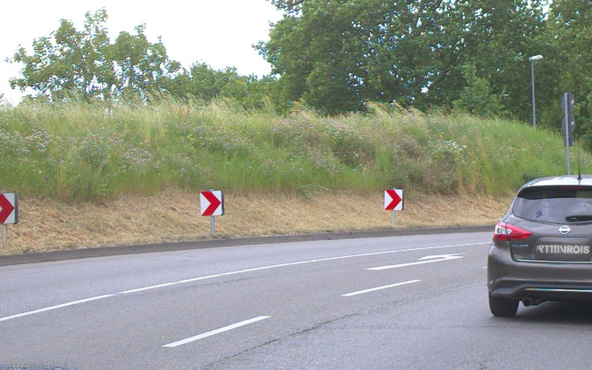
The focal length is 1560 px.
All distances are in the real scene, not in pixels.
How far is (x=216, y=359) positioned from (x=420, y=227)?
968 inches

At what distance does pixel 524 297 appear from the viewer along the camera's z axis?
1530 cm

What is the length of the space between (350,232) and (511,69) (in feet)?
132

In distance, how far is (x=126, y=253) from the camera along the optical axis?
88.7 feet

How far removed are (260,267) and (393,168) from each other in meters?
18.7

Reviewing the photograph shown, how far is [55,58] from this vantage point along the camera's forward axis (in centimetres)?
6249

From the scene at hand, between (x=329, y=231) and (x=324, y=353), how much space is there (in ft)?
68.8

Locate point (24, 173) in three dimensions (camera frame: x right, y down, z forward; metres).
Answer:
(-5.34, -0.23, 30.68)

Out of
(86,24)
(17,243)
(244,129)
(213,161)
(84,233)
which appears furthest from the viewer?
(86,24)

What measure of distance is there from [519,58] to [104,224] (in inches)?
1594

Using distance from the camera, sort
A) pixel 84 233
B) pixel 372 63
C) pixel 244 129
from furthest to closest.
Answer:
pixel 372 63 > pixel 244 129 > pixel 84 233

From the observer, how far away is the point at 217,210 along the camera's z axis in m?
31.7

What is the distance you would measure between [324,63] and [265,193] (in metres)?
36.6

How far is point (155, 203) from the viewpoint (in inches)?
1312

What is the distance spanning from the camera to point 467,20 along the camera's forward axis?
71.3 meters

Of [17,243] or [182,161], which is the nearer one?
[17,243]

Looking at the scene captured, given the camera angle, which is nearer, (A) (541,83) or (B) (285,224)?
(B) (285,224)

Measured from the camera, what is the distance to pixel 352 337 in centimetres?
1428

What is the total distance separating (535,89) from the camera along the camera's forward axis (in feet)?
241

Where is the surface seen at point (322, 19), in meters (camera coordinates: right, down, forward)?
(1.18, -7.22, 68.29)

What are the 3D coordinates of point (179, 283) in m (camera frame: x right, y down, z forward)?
(-1.53, 1.29, 20.52)

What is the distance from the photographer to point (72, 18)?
62.6 meters

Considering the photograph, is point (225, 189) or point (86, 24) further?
point (86, 24)
